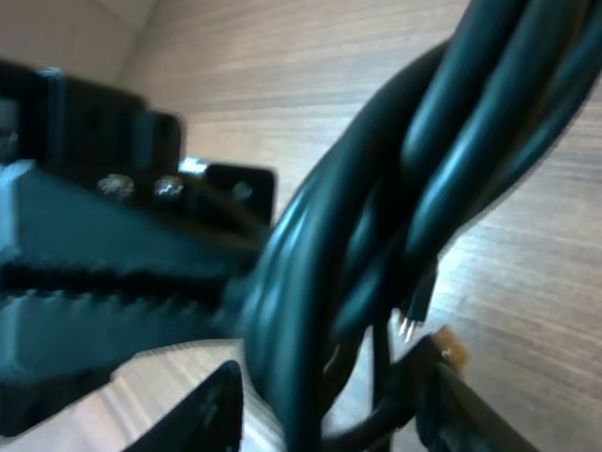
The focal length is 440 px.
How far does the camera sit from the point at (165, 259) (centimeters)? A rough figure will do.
Around 10 cm.
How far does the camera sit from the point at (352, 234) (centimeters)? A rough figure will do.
Somewhere near 8 cm.
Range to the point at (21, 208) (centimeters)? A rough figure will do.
That's 10 cm.
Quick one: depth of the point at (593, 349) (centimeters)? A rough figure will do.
22 cm or so.
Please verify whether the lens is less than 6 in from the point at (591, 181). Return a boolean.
false
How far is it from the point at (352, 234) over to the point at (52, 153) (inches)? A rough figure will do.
~4 in
